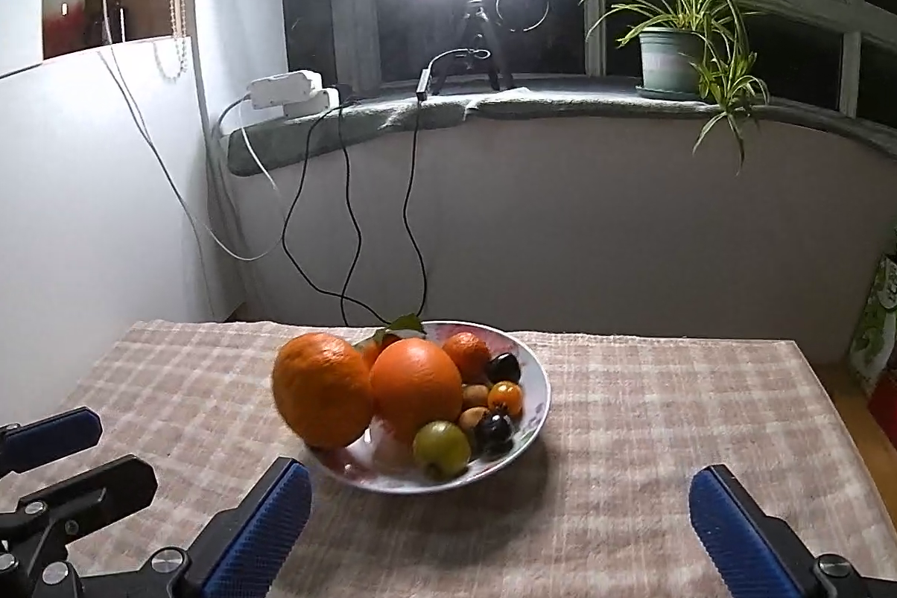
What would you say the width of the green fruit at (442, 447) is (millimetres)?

34 millimetres

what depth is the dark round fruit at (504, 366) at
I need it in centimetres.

32.4 centimetres

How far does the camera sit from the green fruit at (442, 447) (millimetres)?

255 millimetres

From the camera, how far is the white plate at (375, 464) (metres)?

0.284 metres

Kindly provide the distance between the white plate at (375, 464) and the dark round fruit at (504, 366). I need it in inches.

4.4 inches

